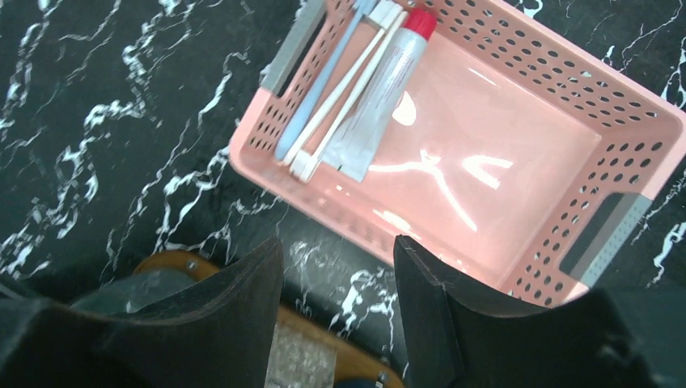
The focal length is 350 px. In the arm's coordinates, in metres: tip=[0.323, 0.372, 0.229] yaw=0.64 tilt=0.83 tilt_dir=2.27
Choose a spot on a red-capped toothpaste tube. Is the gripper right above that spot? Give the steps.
Red-capped toothpaste tube: pixel (351, 149)
Spot straight below the gripper: (347, 206)
Gap right in the image ≈ 0.004 m
Gap up in the image ≈ 0.056 m
Image right, in the arm's axes = (cos(yaw), sin(yaw)) = (cos(0.64), sin(0.64)) = (0.802, 0.597)
Image up, in the arm's axes = (-sin(yaw), cos(yaw)) = (-0.597, 0.802)
Move = gap right · image right + gap up · image up = 0.004 · (0.802, 0.597) + 0.056 · (-0.597, 0.802) = (-0.030, 0.047) m
New position = tip + move = (0.323, 0.372) + (-0.030, 0.047) = (0.293, 0.419) m
Length of the move = √((-0.030)² + 0.047²) = 0.056 m
Lined up (within 0.02 m)? 0.056 ≥ 0.02, so no
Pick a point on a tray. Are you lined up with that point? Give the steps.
Tray: pixel (532, 149)
Spot straight below the gripper: (347, 206)
Gap right in the image ≈ 0.179 m
Gap up in the image ≈ 0.053 m
Image right, in the arm's axes = (cos(yaw), sin(yaw)) = (cos(0.64), sin(0.64)) = (0.802, 0.597)
Image up, in the arm's axes = (-sin(yaw), cos(yaw)) = (-0.597, 0.802)
Move = gap right · image right + gap up · image up = 0.179 · (0.802, 0.597) + 0.053 · (-0.597, 0.802) = (0.112, 0.149) m
New position = tip + move = (0.323, 0.372) + (0.112, 0.149) = (0.435, 0.521) m
Length of the move = √(0.112² + 0.149²) = 0.186 m
Lined up (within 0.02 m)? 0.186 ≥ 0.02, so no
